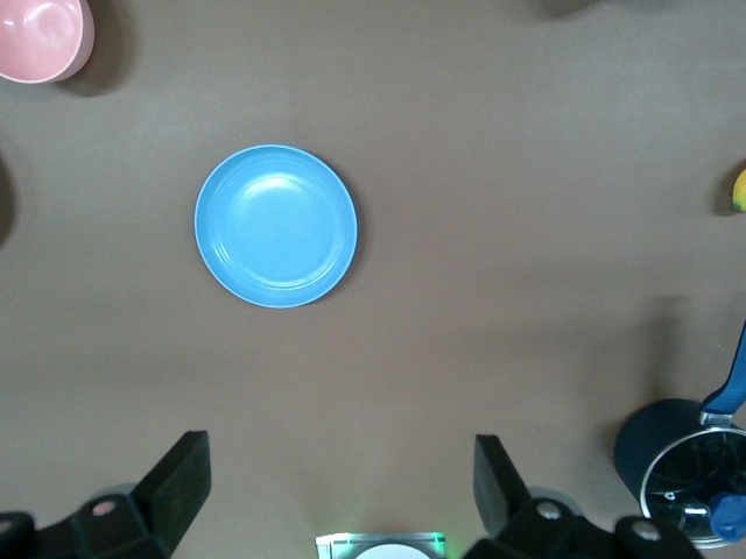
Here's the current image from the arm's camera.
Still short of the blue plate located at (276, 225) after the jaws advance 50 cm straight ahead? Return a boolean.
False
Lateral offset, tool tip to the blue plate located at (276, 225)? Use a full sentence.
Measured sideways from the fingers, the position of the blue plate located at (276, 225) is 11.0 cm left.
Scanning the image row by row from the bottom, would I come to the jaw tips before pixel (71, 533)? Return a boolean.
False.
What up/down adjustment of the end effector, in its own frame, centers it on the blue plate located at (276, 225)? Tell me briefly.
The gripper should go 8.3 cm up.
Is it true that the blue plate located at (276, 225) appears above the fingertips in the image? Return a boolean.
True.
